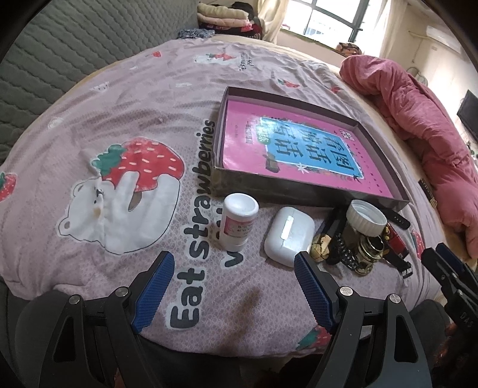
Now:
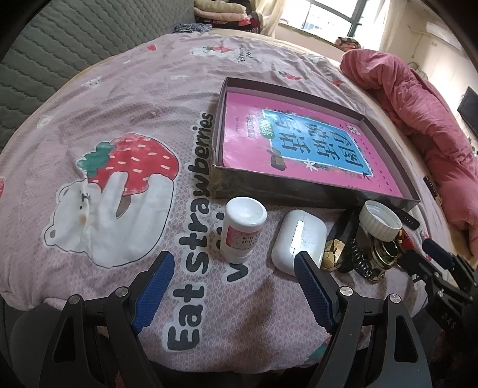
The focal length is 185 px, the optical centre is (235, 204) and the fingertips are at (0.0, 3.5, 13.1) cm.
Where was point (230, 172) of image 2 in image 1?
[228, 173]
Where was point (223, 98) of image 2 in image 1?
[224, 106]
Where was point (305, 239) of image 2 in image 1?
[294, 232]
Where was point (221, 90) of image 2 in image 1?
[223, 99]
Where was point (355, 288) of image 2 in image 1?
[343, 279]
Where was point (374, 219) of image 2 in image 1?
[359, 215]
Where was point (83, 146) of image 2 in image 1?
[95, 147]
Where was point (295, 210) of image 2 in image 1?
[286, 207]
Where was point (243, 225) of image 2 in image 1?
[238, 215]
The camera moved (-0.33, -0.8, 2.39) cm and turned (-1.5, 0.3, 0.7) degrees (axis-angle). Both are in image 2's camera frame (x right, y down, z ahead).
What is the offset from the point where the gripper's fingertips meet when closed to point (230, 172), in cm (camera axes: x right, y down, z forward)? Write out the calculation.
In image 1: (228, 173)
Lens distortion: small
Without the rotation = (228, 173) rotated by (1.5, -0.3, -0.7) degrees = (227, 168)
Parallax in y = 168 - 172 = -4 px, too small to triangulate
Depth ≈ 14.0 cm
Right of the camera = (x - centre x) × depth / focal length = (230 - 235) × 14.0 / 185 = -0.4 cm
Down from the camera = (y - centre y) × depth / focal length = (172 - 204) × 14.0 / 185 = -2.4 cm
Offset = (right, down, depth) - fingertips = (-0.4, -2.4, 14.0) - (0.0, 3.5, 13.1) = (-0.4, -5.9, 0.9) cm
Would the fingertips close on that exact spot? no
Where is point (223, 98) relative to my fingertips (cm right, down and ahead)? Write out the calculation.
In image 1: (224, 106)
Lens distortion: too large to triangulate
Depth ≈ 23.1 cm
Right of the camera ≈ -1.8 cm
Down from the camera ≈ -15.1 cm
Offset = (right, down, depth) - fingertips = (-1.8, -15.1, 23.1) - (0.0, 3.5, 13.1) = (-1.8, -18.6, 10.0) cm
Would the fingertips close on that exact spot? no
